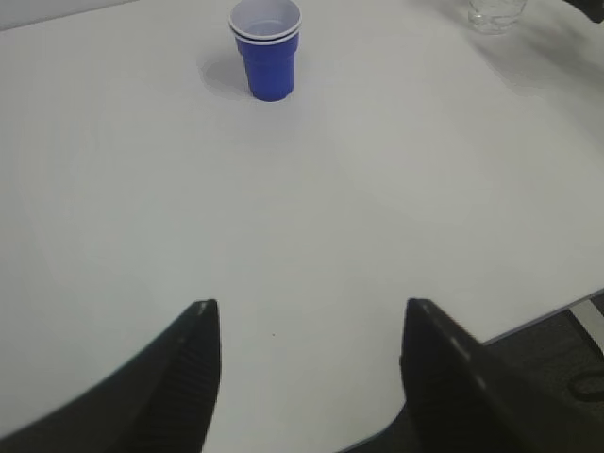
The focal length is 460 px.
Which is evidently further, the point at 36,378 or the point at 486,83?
the point at 486,83

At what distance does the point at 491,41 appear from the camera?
1.847 feet

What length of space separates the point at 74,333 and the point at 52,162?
0.626 ft

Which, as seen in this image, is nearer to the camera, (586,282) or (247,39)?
(586,282)

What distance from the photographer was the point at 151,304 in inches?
14.89

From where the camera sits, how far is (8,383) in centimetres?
34.5

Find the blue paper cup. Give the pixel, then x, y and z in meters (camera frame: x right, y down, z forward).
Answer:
(266,47), at (-0.034, -0.157, 0.447)

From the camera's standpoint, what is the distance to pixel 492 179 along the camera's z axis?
44.3 centimetres

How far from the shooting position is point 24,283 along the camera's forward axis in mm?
391

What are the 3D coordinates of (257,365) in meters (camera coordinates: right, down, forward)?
(-0.034, 0.115, 0.348)

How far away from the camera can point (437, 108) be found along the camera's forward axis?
50.0cm

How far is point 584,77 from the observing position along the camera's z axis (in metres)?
0.52

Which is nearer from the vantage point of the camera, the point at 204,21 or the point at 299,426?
the point at 299,426

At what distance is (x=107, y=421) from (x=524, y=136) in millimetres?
487

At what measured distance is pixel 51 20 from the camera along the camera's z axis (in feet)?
1.99

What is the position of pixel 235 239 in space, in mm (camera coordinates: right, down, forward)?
(-59, 25, 411)

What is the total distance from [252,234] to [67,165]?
0.677ft

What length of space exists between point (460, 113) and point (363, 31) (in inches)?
6.85
